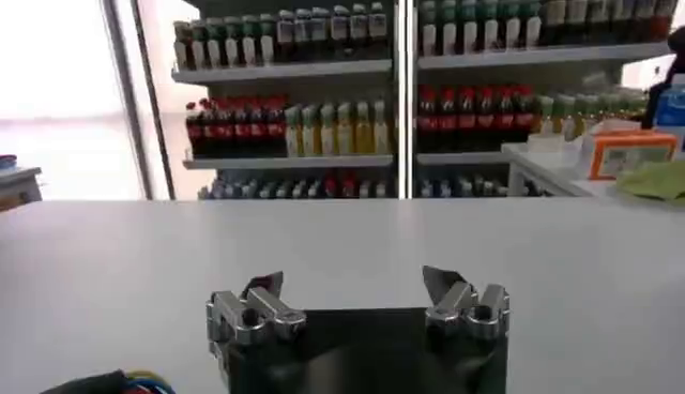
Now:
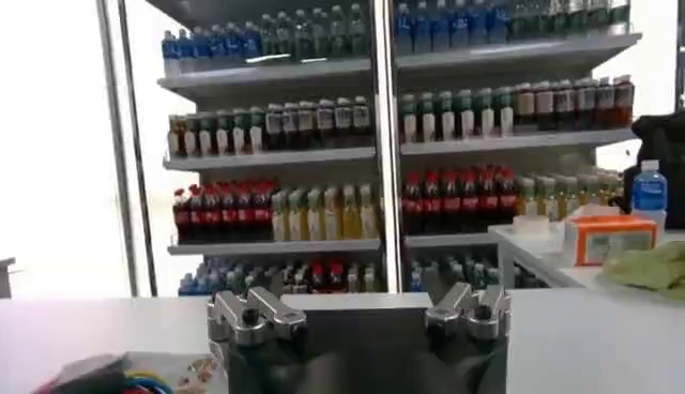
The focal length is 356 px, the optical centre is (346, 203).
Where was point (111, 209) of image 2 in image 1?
[121, 125]
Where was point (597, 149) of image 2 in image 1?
[625, 66]
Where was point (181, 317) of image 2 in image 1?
[214, 216]
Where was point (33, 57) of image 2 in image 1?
out of view
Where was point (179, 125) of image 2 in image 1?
[185, 34]
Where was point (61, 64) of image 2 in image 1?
out of view
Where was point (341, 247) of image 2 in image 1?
[354, 163]
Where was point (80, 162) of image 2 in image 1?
[83, 74]
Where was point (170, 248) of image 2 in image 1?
[186, 163]
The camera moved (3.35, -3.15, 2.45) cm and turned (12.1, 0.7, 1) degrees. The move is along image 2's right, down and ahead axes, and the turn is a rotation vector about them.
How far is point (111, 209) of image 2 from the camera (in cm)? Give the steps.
Match in image 1: (121, 125)
Lens distortion: small
Corrected for the turn = (121, 125) rotated by (-12.1, -0.7, -1) degrees = (119, 205)
Parallax in x = 119 − 111 = 8 px, too small to triangulate
Depth by eye ≈ 219.1 cm
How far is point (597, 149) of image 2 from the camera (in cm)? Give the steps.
Match in image 1: (625, 66)
Lens distortion: small
Corrected for the turn = (625, 66) rotated by (-12.1, -0.7, -1) degrees = (601, 143)
Parallax in y = 143 − 149 = -6 px, too small to triangulate
Depth by eye ≈ 158.2 cm
